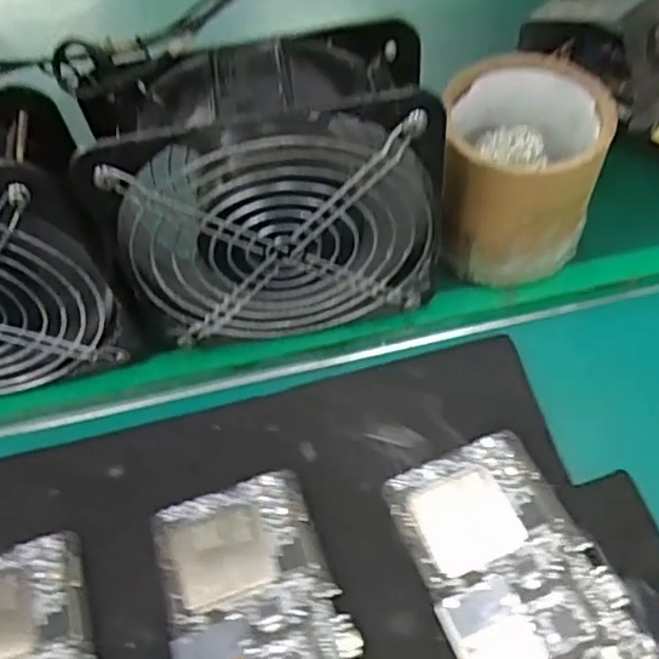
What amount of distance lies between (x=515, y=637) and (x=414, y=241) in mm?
180

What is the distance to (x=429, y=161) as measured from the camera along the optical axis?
0.956 ft

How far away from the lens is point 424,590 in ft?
1.024

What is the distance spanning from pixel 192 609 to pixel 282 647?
0.146ft

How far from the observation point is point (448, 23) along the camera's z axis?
729 mm

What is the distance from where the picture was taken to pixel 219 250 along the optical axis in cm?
31.3

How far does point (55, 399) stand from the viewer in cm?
38.3

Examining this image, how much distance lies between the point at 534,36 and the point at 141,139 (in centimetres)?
31.8

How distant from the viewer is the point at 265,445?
1.181 ft

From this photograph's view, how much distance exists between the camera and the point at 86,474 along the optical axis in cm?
35.2

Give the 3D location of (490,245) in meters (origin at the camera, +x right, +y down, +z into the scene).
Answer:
(0.085, -0.044, 0.365)

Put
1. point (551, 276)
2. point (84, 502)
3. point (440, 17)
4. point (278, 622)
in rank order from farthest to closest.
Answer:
point (440, 17), point (551, 276), point (84, 502), point (278, 622)

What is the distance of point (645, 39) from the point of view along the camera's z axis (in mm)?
401

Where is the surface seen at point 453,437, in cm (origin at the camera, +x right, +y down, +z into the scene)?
(6.2, 5.4, 34.7)

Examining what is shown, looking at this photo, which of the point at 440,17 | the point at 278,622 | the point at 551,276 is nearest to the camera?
the point at 278,622

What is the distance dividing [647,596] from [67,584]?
0.842 feet

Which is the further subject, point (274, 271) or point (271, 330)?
point (271, 330)

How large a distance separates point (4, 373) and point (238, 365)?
0.120 metres

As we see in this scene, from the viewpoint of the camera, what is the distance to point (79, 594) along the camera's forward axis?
316 millimetres

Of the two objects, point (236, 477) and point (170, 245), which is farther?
point (236, 477)

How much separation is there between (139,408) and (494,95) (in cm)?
25.7

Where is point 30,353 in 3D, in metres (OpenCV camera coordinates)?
(-0.150, 0.012, 0.347)

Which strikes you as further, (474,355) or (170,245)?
(474,355)
